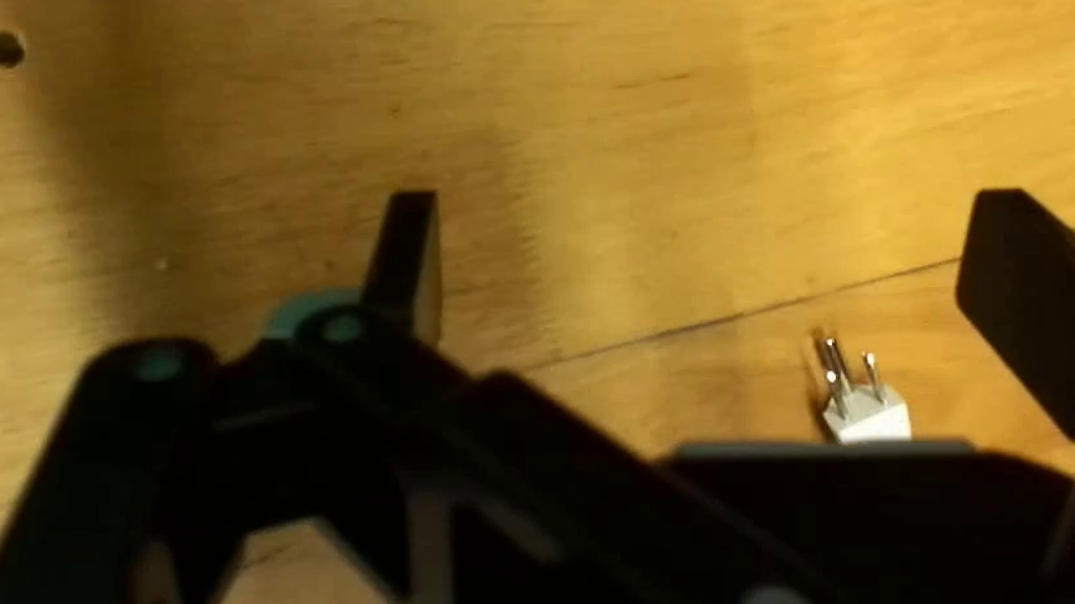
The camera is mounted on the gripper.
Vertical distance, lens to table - 27.7 cm
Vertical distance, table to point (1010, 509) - 20.2 cm
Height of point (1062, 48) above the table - 0.0 cm
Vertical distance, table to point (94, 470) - 18.6 cm
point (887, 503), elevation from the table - 19.9 cm
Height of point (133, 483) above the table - 18.8 cm
